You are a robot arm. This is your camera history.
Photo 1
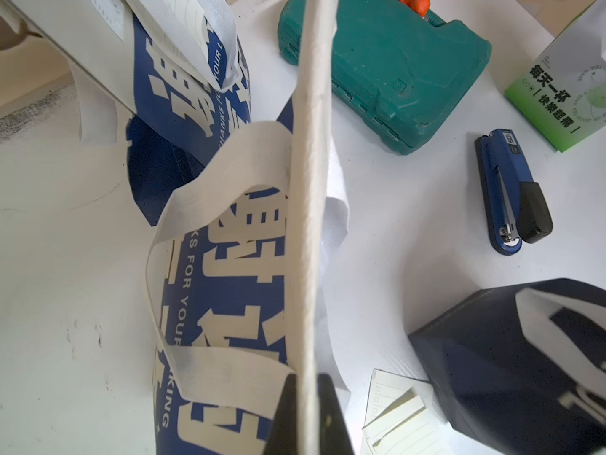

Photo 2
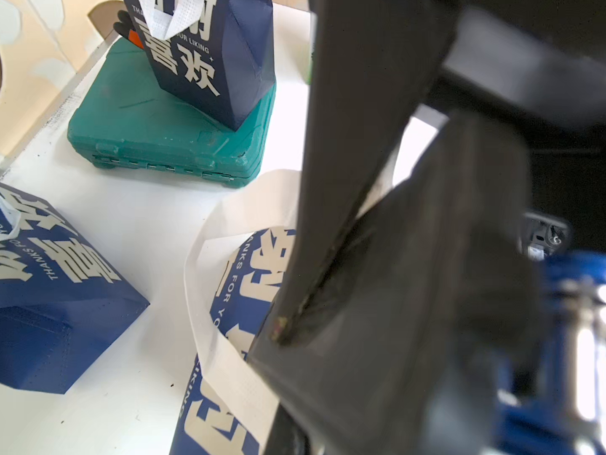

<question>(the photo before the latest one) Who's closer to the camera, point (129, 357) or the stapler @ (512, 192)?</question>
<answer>point (129, 357)</answer>
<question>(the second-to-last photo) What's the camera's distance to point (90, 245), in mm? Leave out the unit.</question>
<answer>308</answer>
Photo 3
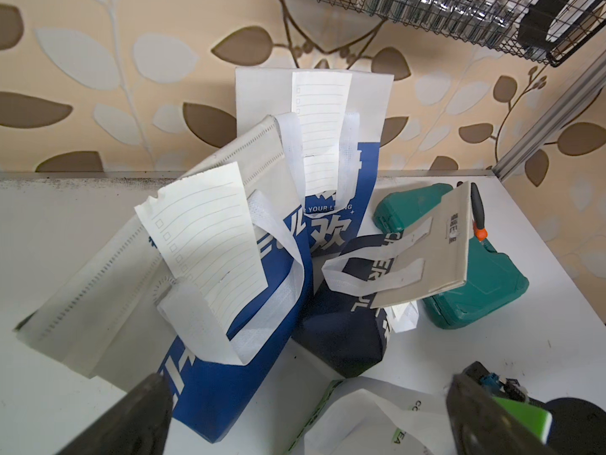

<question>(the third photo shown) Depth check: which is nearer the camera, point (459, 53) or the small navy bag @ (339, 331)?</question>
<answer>small navy bag @ (339, 331)</answer>
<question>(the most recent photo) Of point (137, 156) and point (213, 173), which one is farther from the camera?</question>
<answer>point (137, 156)</answer>
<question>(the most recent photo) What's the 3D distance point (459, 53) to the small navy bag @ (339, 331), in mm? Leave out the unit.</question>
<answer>487</answer>
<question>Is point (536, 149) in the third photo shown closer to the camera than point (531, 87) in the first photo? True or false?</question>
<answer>false</answer>
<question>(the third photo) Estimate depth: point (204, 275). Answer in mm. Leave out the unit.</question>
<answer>216</answer>
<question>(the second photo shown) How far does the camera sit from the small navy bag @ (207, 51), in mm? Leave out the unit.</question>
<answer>278</answer>
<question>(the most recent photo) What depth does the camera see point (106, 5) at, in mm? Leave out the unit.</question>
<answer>343</answer>
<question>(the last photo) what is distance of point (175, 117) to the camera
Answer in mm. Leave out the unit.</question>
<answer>467</answer>
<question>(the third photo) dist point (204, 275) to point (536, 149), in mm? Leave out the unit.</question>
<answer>865</answer>
